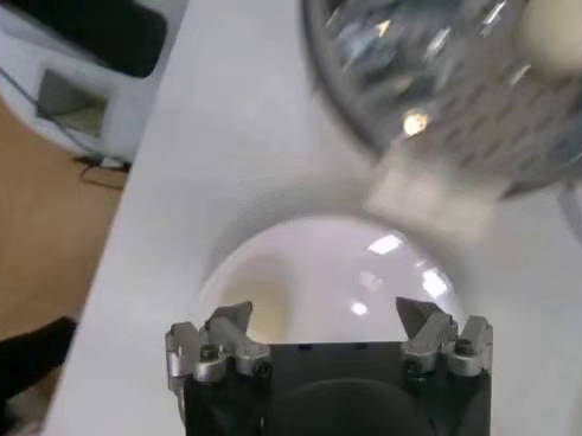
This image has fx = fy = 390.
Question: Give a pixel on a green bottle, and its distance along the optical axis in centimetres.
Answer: I can't tell, because I don't see any green bottle.

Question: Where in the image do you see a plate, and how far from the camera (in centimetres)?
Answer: (349, 256), 44 cm

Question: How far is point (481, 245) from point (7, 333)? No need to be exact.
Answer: approximately 135 cm

